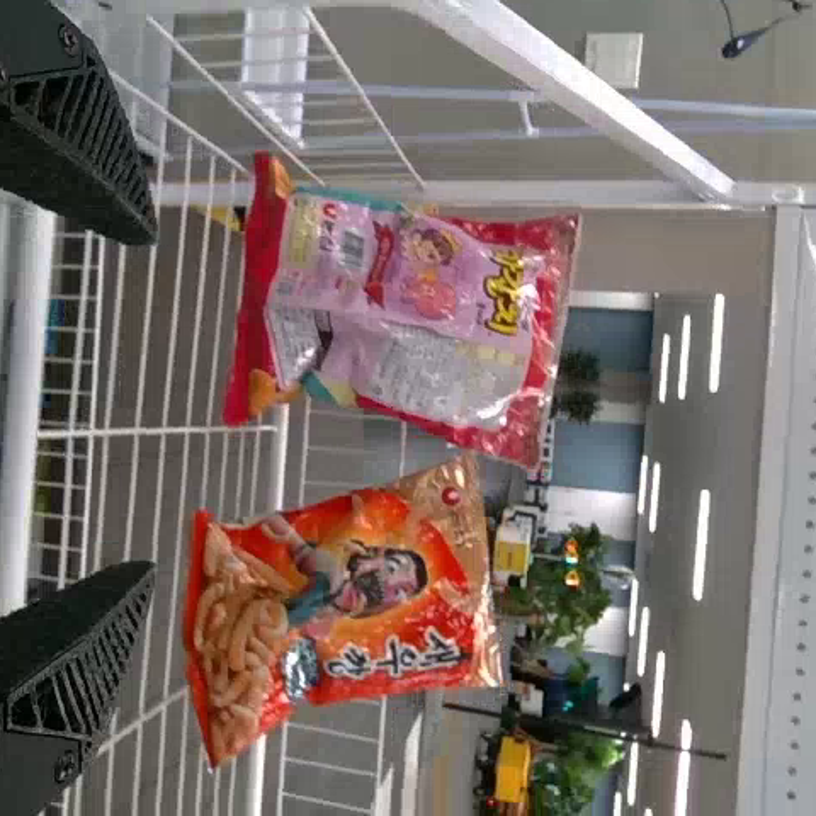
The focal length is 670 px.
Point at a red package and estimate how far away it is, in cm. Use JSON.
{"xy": [420, 318], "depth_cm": 41.5}
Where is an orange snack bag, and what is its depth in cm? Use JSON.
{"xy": [352, 595], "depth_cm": 41.4}
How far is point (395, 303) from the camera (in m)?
0.413
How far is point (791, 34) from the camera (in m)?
1.349
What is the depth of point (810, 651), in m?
0.429
